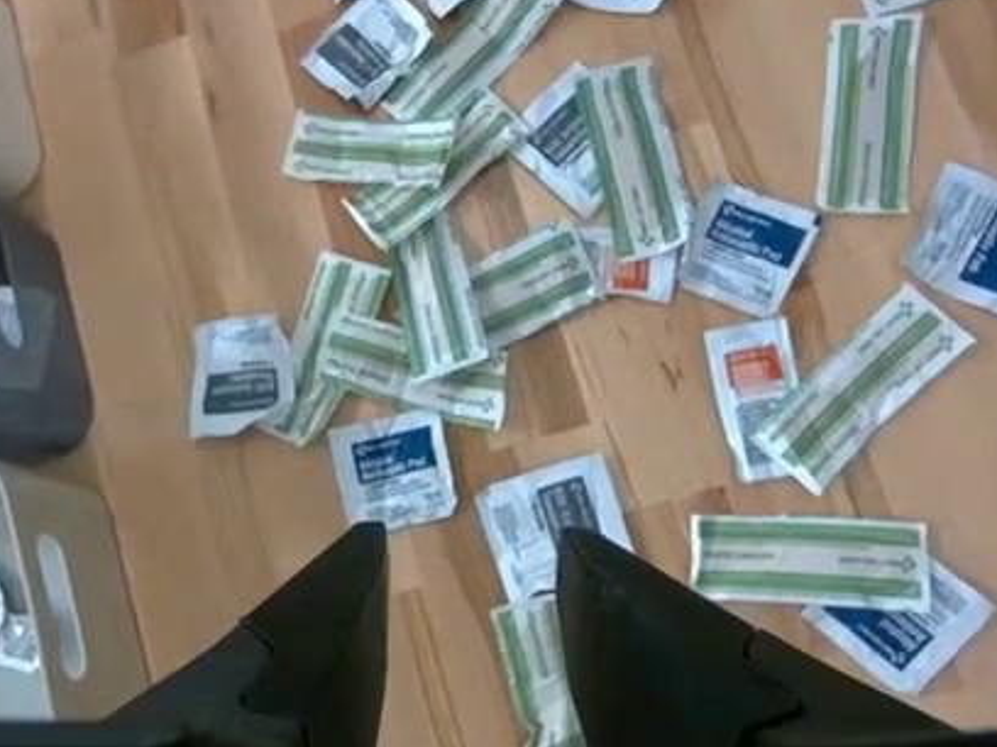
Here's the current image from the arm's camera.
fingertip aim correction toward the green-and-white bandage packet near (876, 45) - Right 182 millimeters, up 97 millimeters.
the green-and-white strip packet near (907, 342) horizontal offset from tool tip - Right 185 millimeters.
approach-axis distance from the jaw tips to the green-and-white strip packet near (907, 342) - 209 millimeters.
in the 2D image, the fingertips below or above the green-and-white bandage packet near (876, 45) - Below.
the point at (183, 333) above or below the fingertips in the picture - Above.
